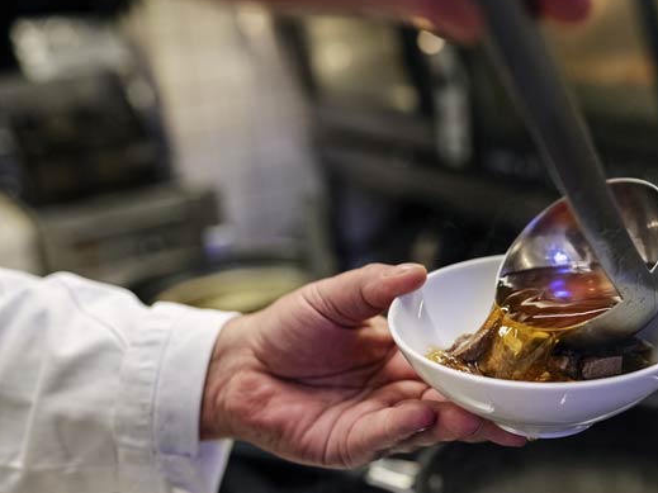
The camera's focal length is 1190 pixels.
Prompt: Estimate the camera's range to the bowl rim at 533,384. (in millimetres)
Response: 586 millimetres

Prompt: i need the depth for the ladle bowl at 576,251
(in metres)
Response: 0.694 metres

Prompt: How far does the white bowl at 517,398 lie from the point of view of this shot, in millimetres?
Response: 595 millimetres

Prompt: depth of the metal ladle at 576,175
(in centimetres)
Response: 51.7 centimetres

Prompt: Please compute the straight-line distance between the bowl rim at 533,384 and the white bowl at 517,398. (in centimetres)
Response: 1.4 centimetres

